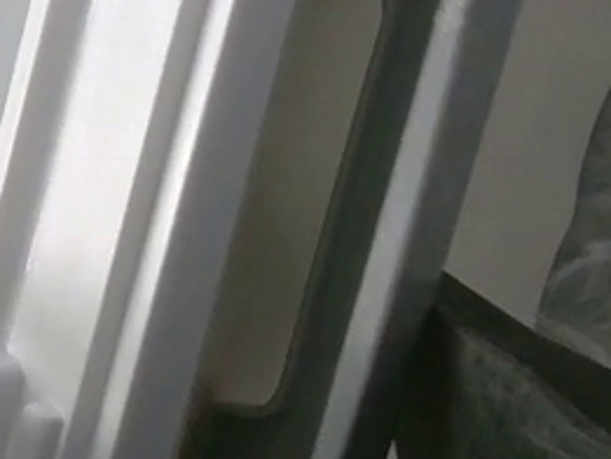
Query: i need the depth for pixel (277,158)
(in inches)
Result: Estimated at 4.7 in.
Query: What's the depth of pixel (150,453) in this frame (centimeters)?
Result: I'd estimate 10.9 cm.
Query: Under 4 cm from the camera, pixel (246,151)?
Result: no
